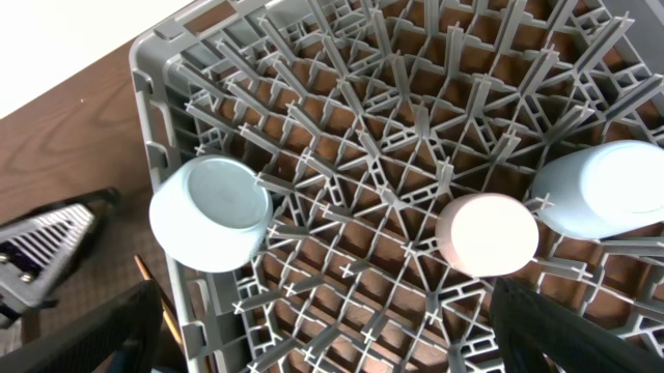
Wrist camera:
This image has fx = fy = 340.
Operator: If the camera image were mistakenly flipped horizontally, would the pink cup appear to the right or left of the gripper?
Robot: left
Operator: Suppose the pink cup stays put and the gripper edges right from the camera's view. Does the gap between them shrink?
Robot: yes
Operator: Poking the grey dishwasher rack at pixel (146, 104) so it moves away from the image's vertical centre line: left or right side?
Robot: right
